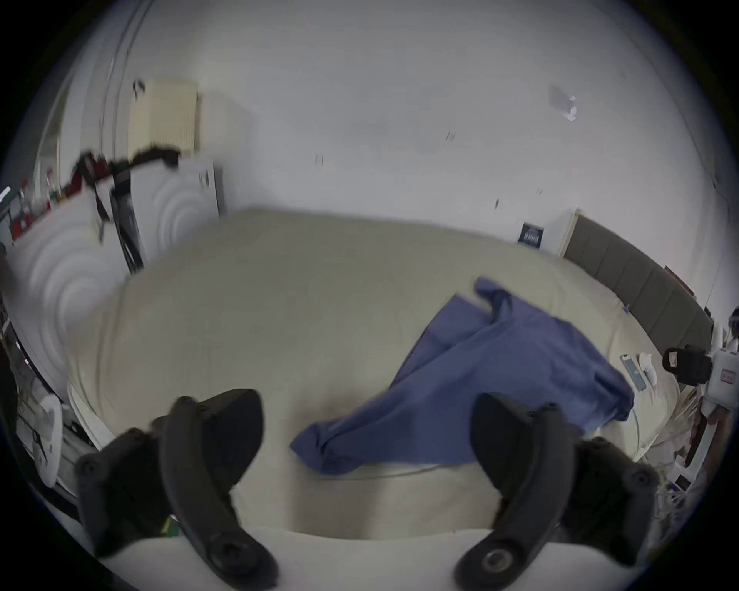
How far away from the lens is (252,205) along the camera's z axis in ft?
3.550

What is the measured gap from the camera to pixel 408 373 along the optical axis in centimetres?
31.5

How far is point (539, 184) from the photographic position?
2.941 feet

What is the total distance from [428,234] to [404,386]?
728mm

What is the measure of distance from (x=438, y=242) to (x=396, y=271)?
0.341 m

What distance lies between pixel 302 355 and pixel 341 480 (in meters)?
0.192

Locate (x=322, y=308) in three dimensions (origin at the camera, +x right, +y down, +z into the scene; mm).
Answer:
(-93, 22, 420)

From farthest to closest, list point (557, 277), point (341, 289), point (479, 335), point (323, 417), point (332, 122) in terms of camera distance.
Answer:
point (332, 122), point (557, 277), point (341, 289), point (479, 335), point (323, 417)

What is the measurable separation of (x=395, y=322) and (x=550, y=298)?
1.848ft

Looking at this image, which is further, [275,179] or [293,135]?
[275,179]

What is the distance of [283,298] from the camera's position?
429 millimetres

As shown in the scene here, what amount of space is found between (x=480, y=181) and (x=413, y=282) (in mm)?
851

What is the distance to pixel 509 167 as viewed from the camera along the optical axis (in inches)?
34.71

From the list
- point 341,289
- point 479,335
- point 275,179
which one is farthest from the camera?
point 275,179

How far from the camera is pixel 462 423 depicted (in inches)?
9.81

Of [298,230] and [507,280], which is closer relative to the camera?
[507,280]

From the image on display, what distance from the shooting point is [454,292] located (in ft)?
1.690

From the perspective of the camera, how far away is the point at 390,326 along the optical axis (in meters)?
0.397

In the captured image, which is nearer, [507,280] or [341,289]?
[341,289]

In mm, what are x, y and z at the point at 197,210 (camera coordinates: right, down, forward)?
(-858, -428, 810)

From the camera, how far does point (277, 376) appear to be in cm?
28.5

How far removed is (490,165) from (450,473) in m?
1.255

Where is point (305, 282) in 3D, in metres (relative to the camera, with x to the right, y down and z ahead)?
(-0.148, -0.033, 0.483)
